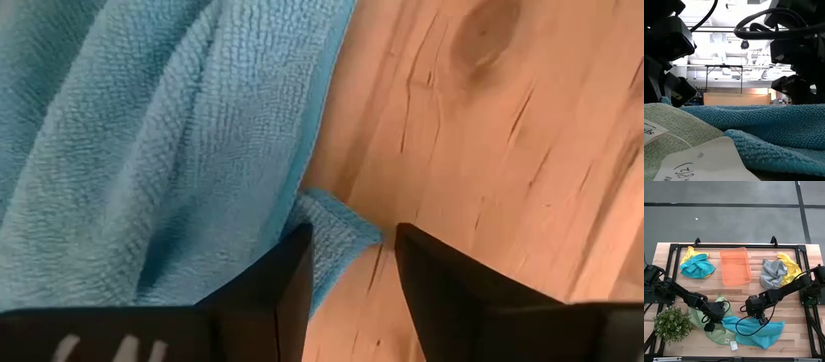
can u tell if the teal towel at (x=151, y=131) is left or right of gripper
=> Left.
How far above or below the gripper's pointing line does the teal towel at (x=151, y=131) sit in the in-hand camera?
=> 0.035 m up.
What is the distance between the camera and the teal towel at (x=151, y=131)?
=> 0.098 m.
